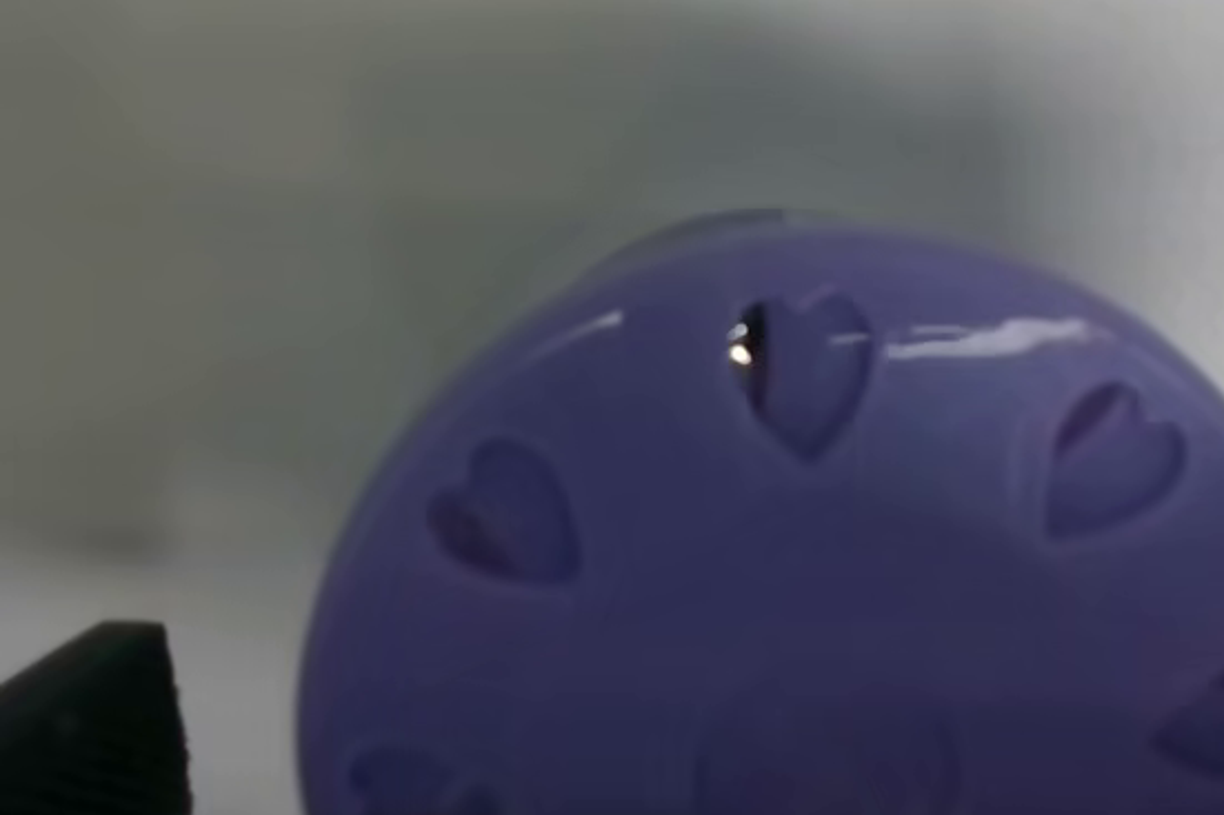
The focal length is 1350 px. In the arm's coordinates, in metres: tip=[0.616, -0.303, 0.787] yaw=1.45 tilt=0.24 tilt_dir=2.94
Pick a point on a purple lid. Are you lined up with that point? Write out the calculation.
Purple lid: pixel (823, 609)
Where the gripper would land: (743, 723)
Offset right in the picture ~ 0.004 m
Offset up in the picture ~ 0.021 m
Picture right, in the arm's axes = (cos(yaw), sin(yaw)) = (cos(1.45), sin(1.45)) = (0.121, 0.993)
Picture up, in the arm's axes = (-sin(yaw), cos(yaw)) = (-0.993, 0.121)
Move = offset right * picture right + offset up * picture up = 0.004 * (0.121, 0.993) + 0.021 * (-0.993, 0.121) = (-0.020, 0.007) m
Goal = tip + move = (0.616, -0.303) + (-0.020, 0.007) = (0.596, -0.296) m
Length of the move = sqrt((-0.020)**2 + 0.007**2) = 0.021 m
Lined up (within 0.02 m)? 0.021 >= 0.02, so no
